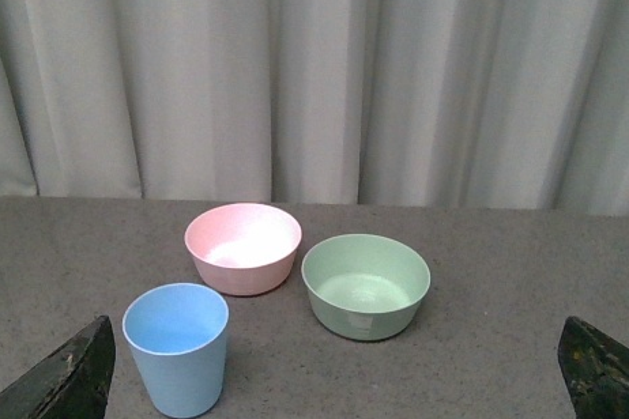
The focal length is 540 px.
Operator: What is the distance between the camera and the cup at x=176, y=324? No need to be exact. Say it as you would aloud.
Robot: Seventeen inches
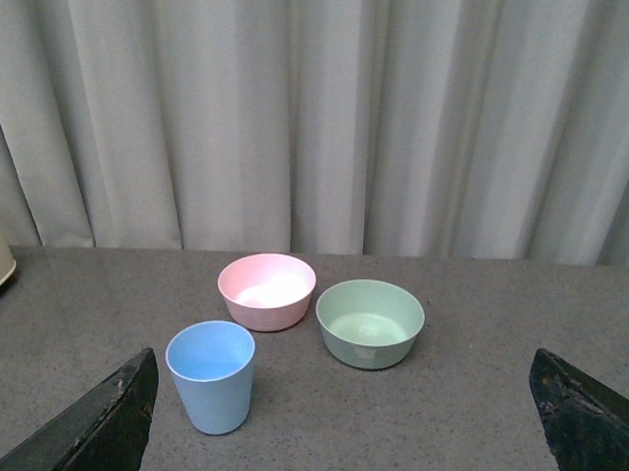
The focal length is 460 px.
Operator: What is the distance between the camera and the cup? No need to be exact. Say it as you would aloud.
Robot: Seventeen inches
